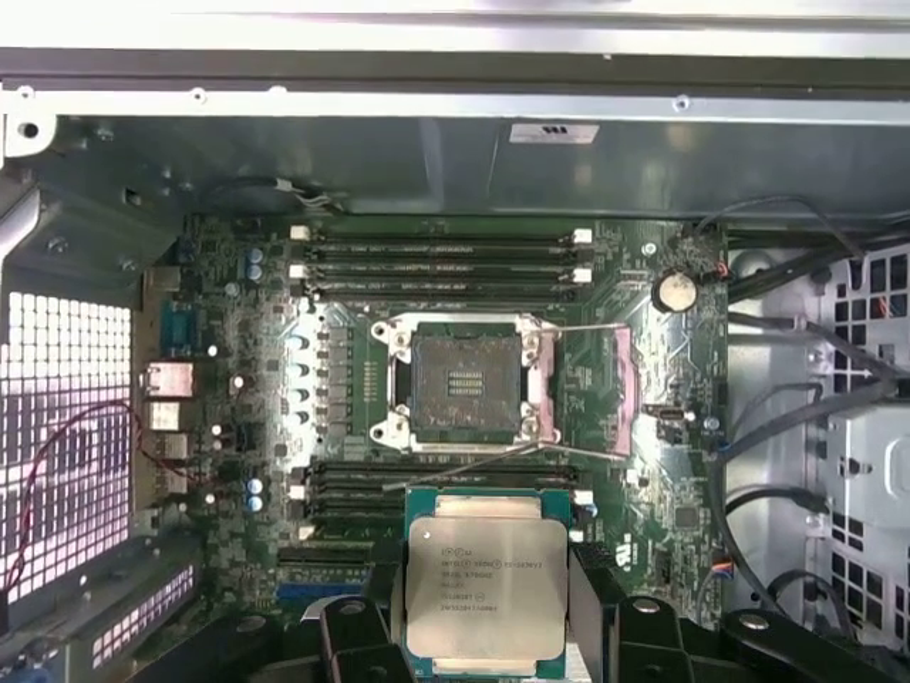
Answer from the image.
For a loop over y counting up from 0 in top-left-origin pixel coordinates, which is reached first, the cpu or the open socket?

the open socket

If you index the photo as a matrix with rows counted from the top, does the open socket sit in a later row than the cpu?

no

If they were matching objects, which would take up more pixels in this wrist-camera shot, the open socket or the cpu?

the cpu

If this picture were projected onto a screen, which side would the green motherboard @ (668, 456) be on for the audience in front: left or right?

right

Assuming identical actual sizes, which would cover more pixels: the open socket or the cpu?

the cpu

